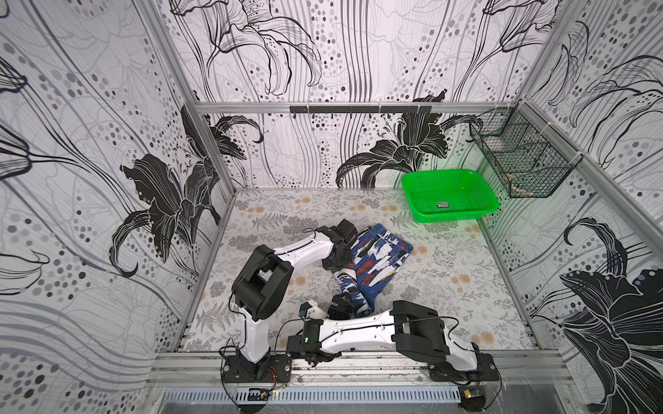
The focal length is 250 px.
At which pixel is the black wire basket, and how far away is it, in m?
(524, 153), 0.905 m
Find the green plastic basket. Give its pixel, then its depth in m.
(433, 196), 1.202 m
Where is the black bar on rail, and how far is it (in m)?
(302, 109), 0.931 m
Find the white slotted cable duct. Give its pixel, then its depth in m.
(441, 392), 0.718 m
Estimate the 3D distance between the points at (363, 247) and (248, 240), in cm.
47.8
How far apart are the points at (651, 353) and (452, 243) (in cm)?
56.6
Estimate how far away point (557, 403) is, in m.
0.705
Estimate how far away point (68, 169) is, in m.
0.514
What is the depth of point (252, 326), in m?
0.548
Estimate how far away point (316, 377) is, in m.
0.741
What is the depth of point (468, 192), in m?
1.202
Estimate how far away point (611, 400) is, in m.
0.630
